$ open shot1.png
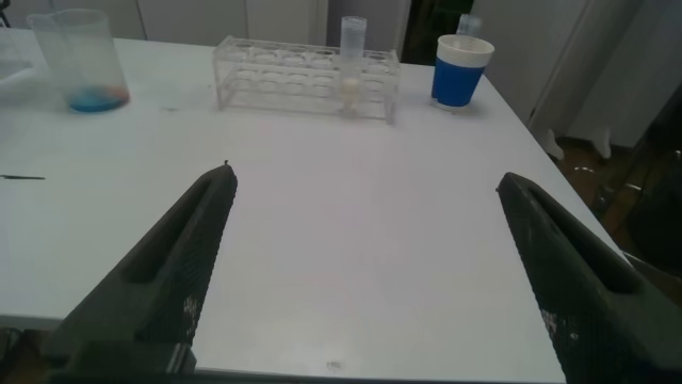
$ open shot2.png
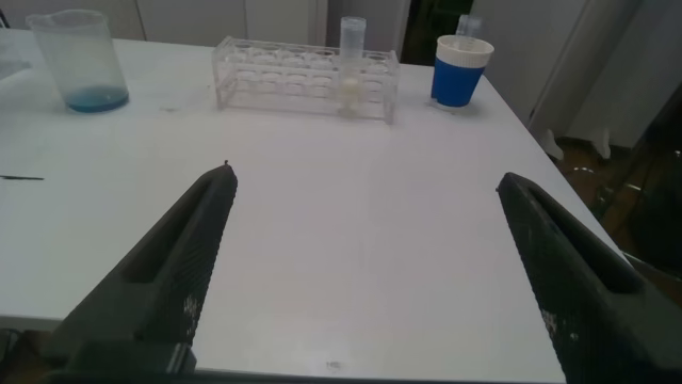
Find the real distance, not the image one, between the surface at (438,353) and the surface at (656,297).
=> Straight line: 0.18 metres.
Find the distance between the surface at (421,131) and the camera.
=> The depth is 0.46 metres.
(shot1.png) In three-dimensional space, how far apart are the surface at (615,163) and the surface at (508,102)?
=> That's roughly 0.71 metres.
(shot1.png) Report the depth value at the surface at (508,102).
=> The camera is 1.57 metres from the surface at (508,102).
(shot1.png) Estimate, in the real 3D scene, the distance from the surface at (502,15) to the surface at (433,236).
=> About 1.42 metres apart.
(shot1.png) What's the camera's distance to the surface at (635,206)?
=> 1.33 metres, roughly.
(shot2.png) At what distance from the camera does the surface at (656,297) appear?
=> About 0.07 metres from the camera.
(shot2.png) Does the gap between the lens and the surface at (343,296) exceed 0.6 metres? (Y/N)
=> N
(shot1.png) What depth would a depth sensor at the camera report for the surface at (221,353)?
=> It's roughly 0.22 metres from the lens.
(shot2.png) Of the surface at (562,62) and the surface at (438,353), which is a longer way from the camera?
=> The surface at (562,62) is deeper.
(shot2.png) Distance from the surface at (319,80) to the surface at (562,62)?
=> approx 1.38 metres
